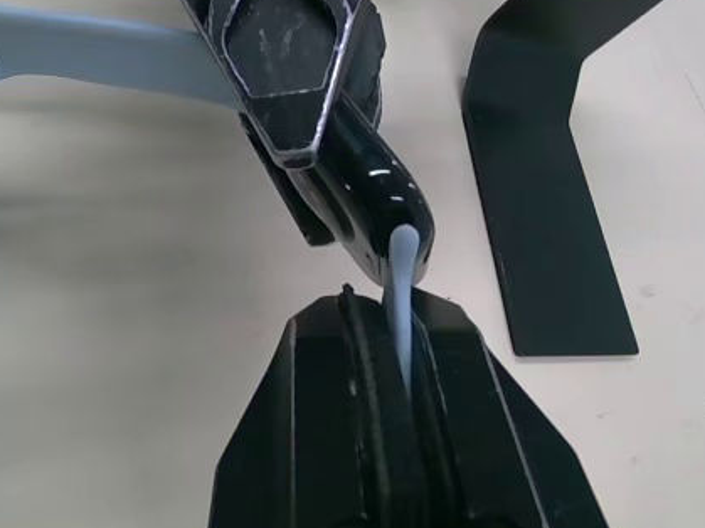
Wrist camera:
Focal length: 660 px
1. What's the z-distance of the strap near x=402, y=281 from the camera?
About 7.9 cm.
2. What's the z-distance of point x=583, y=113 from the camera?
About 27.9 cm.
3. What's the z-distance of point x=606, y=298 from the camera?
About 23.8 cm.
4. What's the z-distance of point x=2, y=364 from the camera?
About 13.2 cm.
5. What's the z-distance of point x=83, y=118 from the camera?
About 16.2 cm.
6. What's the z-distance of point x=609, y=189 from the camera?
About 26.6 cm.
